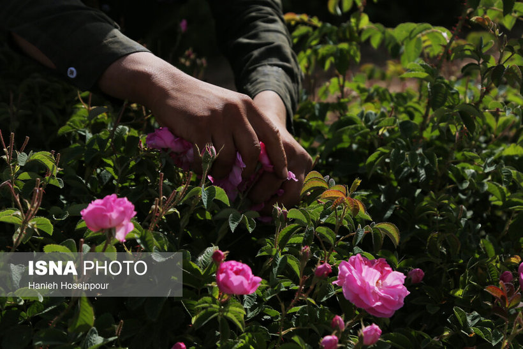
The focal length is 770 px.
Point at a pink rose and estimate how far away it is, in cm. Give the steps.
Location: (372, 285)
Edge pixels: (338, 266), (402, 304)
Size in pixels = √((402 − 338)² + (304 − 266)²) = 74 px
Physical size ≈ 6.5 cm
Depth = focal length × physical size / size in pixels = 770 × 6.5 / 74 = 67.6 cm
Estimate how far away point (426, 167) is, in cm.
94.2
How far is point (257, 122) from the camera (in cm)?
81.4
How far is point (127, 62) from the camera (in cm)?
86.4
